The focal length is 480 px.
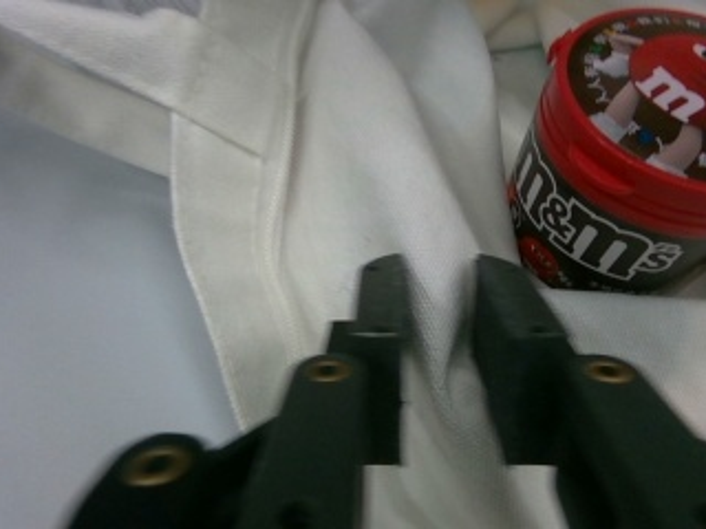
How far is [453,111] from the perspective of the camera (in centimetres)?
17.4

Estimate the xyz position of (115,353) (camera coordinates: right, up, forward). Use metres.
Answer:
(-0.074, -0.028, 0.157)

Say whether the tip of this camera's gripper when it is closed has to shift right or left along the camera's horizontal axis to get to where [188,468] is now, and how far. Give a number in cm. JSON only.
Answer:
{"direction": "left", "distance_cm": 3.8}

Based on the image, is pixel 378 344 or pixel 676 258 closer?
pixel 378 344

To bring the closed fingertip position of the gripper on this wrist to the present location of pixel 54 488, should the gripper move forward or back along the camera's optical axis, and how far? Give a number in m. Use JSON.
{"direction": "forward", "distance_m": 0.027}

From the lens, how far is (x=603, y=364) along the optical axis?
0.222 ft

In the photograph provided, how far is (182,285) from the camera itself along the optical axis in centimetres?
16.8

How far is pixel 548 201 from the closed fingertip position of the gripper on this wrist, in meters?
0.042

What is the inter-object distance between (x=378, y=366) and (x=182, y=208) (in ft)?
0.399

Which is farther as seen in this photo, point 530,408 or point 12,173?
point 12,173

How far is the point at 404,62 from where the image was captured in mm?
183

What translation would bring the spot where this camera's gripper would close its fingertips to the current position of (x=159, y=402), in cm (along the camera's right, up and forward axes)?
(-7.6, -3.5, 3.7)

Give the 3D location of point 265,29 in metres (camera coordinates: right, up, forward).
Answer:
(-0.033, 0.090, 0.186)

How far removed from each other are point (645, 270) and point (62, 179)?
0.203m

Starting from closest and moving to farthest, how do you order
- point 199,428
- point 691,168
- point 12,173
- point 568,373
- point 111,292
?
point 568,373, point 691,168, point 199,428, point 111,292, point 12,173

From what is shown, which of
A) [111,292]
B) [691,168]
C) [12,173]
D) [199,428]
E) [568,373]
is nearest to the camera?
[568,373]

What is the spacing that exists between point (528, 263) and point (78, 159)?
17.5 cm

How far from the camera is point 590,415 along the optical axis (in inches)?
2.31

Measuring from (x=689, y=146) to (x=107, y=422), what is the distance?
0.167 meters

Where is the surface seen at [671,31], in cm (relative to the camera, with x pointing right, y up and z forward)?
(8.0, 5.9, 11.3)

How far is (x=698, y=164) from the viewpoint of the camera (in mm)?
93

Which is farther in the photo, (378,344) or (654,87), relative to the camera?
(654,87)

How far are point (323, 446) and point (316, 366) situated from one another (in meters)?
0.017

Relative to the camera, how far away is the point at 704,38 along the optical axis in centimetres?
11.1

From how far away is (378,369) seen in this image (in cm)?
7.7

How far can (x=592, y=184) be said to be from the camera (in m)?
0.105

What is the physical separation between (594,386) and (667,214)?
5.8cm
